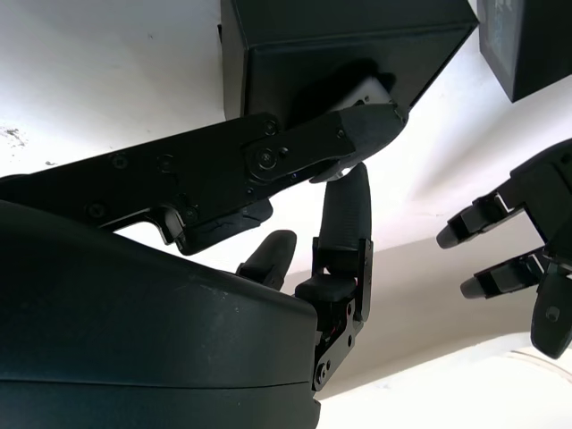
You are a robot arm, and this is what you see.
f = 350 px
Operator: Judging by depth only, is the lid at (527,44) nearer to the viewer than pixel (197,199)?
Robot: Nope
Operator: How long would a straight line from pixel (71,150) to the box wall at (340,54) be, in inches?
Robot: 6.1in
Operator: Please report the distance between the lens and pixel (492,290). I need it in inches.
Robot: 11.0in
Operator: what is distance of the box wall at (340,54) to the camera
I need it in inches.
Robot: 4.7in
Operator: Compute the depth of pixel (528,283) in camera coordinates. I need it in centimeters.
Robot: 25.5cm
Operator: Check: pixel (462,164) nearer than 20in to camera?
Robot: Yep
